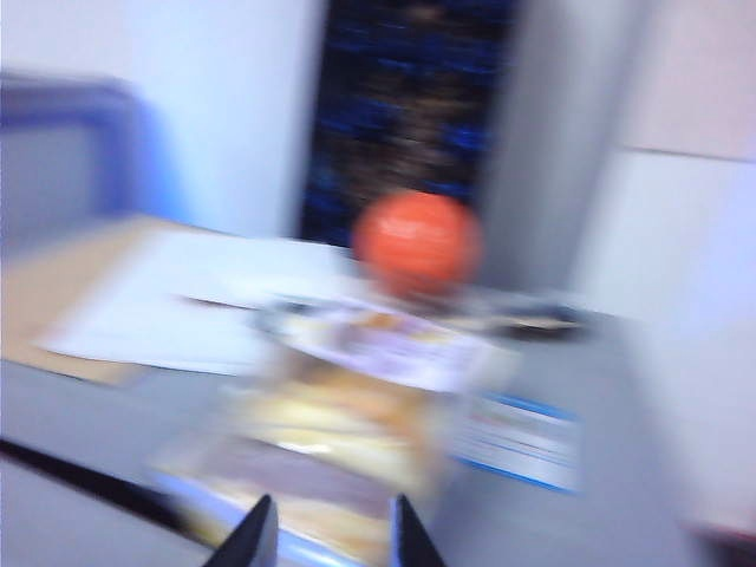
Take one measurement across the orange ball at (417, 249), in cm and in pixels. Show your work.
Real span ≈ 7.0 cm
Edges: (413, 191), (420, 293)
Apparent span = sqrt((420 - 413)^2 + (293 - 191)^2) = 102 px
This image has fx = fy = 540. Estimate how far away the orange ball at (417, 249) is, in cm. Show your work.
Distance from the camera = focal length * real span / apparent span = 540 * 7.0 / 102 = 37.1 cm
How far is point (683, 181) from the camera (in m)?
0.499
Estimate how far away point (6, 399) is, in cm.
22.3
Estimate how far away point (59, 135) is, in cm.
64.8
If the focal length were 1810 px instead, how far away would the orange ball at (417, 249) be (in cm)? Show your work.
Distance from the camera = focal length * real span / apparent span = 1810 * 7.0 / 102 = 124.2 cm
